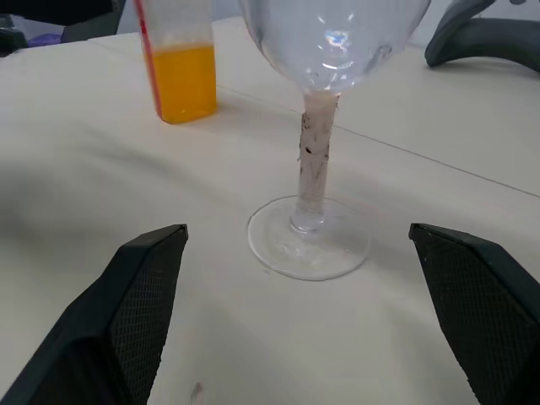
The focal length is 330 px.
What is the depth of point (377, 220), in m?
0.20
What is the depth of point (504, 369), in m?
0.06
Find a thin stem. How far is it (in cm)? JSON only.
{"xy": [321, 105], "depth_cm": 14.0}
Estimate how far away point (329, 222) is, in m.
0.19
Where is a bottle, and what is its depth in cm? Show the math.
Position in the image: (175, 25)
Endpoints: (146, 62), (213, 57)
Size in the image = sqrt((213 - 146)^2 + (62 - 57)^2) = 67 px
Real size: about 6.0 cm
Distance from the camera = focal length * real size / size in the image = 330 * 6.0 / 67 = 29.6 cm
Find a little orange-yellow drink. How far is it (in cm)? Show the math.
Position in the image: (182, 69)
Endpoints: (178, 45), (189, 120)
Size in the image = sqrt((189 - 178)^2 + (120 - 45)^2) = 76 px
Real size: about 6.6 cm
Distance from the camera = focal length * real size / size in the image = 330 * 6.6 / 76 = 28.7 cm
